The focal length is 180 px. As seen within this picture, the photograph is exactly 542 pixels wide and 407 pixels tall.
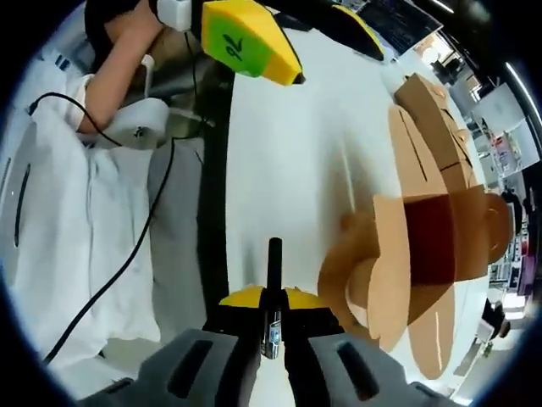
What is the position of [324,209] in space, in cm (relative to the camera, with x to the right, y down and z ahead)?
(5.1, 0.6, 17.3)

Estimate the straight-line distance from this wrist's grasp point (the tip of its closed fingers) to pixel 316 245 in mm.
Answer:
50

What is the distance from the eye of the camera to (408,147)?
11.5 centimetres

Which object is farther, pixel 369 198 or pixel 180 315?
pixel 180 315

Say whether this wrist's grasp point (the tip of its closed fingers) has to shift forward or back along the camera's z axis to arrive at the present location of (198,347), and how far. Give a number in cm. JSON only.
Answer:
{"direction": "back", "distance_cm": 8.2}

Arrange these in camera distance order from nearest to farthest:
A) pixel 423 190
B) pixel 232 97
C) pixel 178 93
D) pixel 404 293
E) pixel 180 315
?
pixel 404 293 → pixel 423 190 → pixel 232 97 → pixel 180 315 → pixel 178 93

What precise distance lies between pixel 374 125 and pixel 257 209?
0.21 meters

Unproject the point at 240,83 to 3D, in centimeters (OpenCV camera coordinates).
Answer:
(-4.3, -15.5, 18.9)

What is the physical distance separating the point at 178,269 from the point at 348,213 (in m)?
0.25

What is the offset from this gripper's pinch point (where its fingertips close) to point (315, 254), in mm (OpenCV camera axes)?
(29, -7, 35)

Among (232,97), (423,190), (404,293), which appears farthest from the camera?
(232,97)

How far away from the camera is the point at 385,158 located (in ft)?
0.68

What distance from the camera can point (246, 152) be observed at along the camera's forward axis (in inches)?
6.72

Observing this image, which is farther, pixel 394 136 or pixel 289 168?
pixel 289 168

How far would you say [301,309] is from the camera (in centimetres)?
7.8

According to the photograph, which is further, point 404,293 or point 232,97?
point 232,97

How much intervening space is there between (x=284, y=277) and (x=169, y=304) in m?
0.20

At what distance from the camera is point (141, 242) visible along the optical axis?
0.677 ft

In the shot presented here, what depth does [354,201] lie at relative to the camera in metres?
0.18

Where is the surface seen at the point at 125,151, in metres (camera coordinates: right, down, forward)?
(-0.283, -0.101, 0.243)

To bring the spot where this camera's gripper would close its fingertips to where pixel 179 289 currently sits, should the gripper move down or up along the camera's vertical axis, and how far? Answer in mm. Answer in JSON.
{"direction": "down", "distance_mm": 76}

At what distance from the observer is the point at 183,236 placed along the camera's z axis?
249 millimetres

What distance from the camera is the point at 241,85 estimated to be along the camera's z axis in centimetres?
18.9

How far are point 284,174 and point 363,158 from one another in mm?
109

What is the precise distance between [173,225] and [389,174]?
32.4cm

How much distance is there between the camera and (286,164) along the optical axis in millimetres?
176

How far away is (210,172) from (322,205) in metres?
0.19
